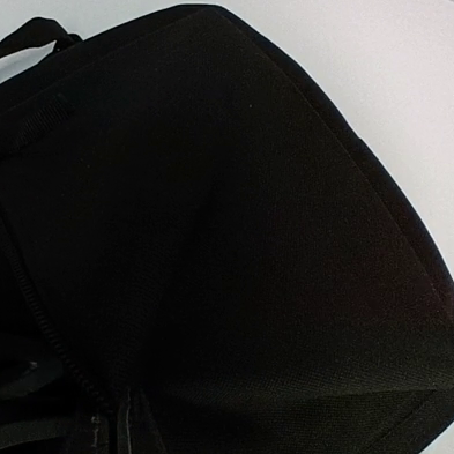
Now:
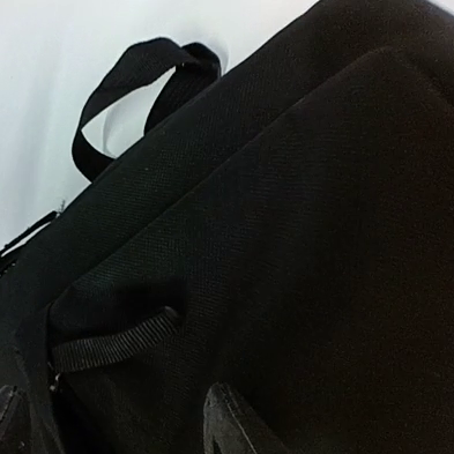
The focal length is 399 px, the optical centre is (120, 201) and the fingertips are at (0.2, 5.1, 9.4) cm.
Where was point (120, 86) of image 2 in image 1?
[18, 42]
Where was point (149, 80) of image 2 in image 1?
[40, 44]
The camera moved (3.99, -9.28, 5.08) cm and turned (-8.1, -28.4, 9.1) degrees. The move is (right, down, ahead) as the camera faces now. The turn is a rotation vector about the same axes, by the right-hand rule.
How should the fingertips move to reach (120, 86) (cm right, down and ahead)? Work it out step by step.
Match in image 1: (18, 42)
Lens distortion: too large to triangulate
Depth ≈ 22.9 cm
Right of the camera ≈ 0.0 cm
Down from the camera ≈ -6.8 cm
From the fingertips = (right, down, depth) - fingertips = (0.0, -6.8, 22.9) - (0.2, 5.1, 9.4) = (-0.2, -11.9, 13.5) cm
Between the fingers? no
